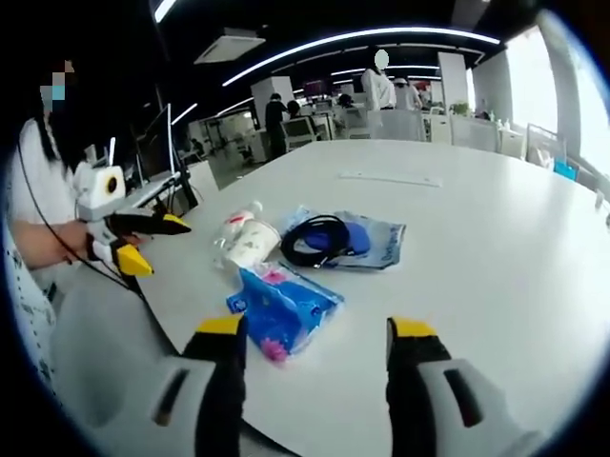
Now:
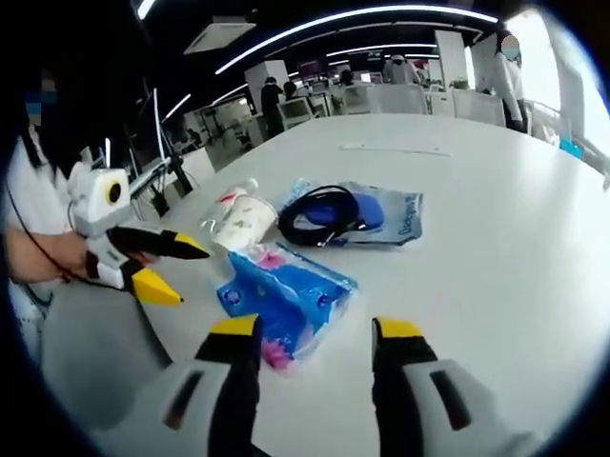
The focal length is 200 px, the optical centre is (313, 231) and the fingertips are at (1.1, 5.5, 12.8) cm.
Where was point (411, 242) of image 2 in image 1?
[391, 267]
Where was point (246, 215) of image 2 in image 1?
[254, 238]
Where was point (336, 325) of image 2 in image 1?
[325, 330]
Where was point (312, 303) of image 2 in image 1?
[307, 312]
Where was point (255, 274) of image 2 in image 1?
[262, 287]
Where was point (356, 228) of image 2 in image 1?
[346, 254]
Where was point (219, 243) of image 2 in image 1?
[231, 259]
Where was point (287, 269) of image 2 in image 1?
[287, 285]
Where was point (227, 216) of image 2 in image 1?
[237, 237]
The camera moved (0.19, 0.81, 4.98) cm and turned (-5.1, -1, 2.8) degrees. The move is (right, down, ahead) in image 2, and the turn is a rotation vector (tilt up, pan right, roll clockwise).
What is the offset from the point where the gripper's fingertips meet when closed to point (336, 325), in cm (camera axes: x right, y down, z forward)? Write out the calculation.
Same point in image 1: (325, 330)
Lens distortion: too large to triangulate
Estimated depth ≈ 16.6 cm
Right of the camera ≈ 2.1 cm
Down from the camera ≈ 8.5 cm
Offset = (right, down, depth) - fingertips = (2.1, 8.5, 16.6) - (1.1, 5.5, 12.8) = (1.0, 3.0, 3.8) cm
If I closed now, would that point be between the fingertips? no
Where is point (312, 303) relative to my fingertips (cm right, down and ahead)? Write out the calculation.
Same point in image 1: (307, 312)
Lens distortion: too large to triangulate
Estimated depth ≈ 16.4 cm
Right of the camera ≈ -0.1 cm
Down from the camera ≈ 6.2 cm
Offset = (right, down, depth) - fingertips = (-0.1, 6.2, 16.4) - (1.1, 5.5, 12.8) = (-1.2, 0.7, 3.6) cm
If I closed now, would that point be between the fingertips? no
